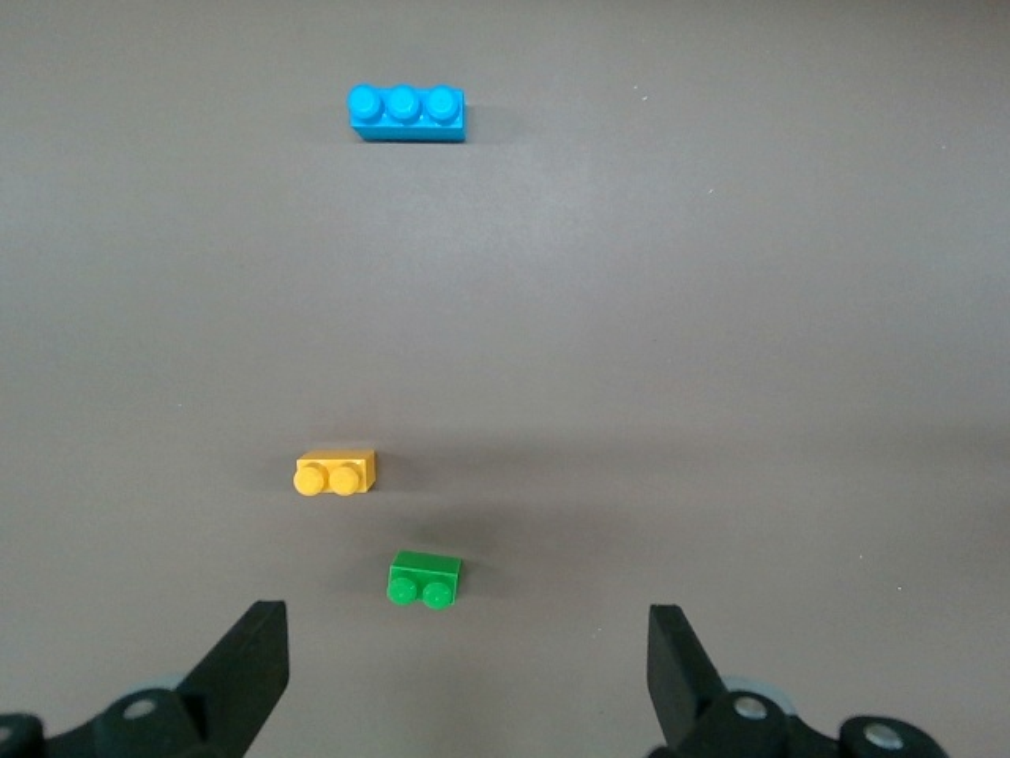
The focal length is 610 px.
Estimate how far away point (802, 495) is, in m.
0.590
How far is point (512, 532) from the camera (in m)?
0.595
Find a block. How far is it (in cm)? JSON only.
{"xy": [398, 114], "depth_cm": 49.2}
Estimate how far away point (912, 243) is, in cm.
55.9
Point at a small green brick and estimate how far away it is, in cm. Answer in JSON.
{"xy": [418, 575], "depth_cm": 55.4}
